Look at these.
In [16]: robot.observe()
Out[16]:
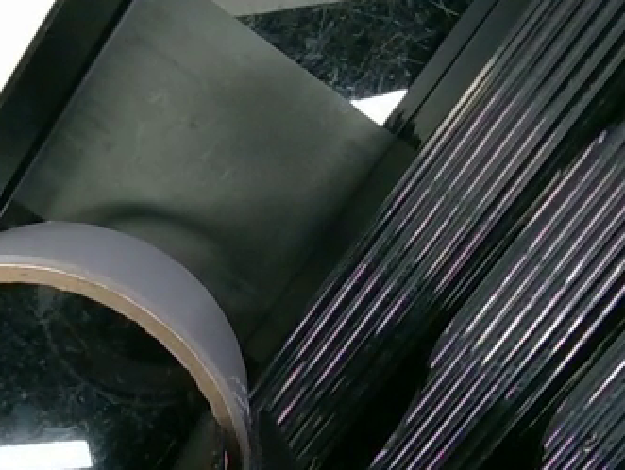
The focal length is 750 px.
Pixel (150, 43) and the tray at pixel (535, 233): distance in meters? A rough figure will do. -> Taking depth into account, pixel (150, 43) and the tray at pixel (535, 233) are 0.12 meters apart.
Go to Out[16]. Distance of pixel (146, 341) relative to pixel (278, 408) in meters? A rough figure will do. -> The estimated distance from pixel (146, 341) to pixel (278, 408) is 0.05 meters.
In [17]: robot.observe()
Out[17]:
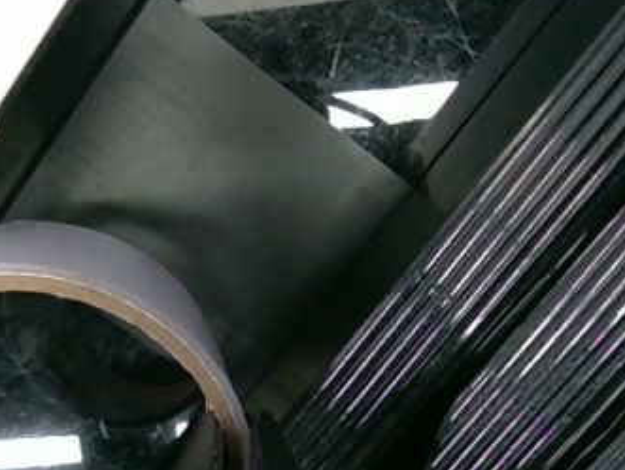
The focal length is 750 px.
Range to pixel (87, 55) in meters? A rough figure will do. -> From where the picture was taken, pixel (87, 55) is about 0.20 meters away.
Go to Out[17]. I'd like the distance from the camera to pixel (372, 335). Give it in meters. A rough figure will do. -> Pixel (372, 335) sits 0.20 meters from the camera.
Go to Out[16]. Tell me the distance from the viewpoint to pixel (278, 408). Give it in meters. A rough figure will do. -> From where the picture was taken, pixel (278, 408) is about 0.22 meters away.
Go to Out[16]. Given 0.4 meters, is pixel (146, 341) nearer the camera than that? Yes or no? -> yes
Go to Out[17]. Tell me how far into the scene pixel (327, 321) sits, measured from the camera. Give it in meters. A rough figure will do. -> From where the picture was taken, pixel (327, 321) is about 0.21 meters away.
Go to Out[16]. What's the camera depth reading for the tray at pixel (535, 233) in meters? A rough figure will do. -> Along the camera's viewing axis, the tray at pixel (535, 233) is 0.22 meters out.
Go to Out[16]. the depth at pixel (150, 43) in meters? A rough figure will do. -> The distance between the lens and pixel (150, 43) is 0.22 meters.
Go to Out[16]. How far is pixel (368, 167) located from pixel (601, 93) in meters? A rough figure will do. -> Between pixel (368, 167) and pixel (601, 93), the distance is 0.07 meters.
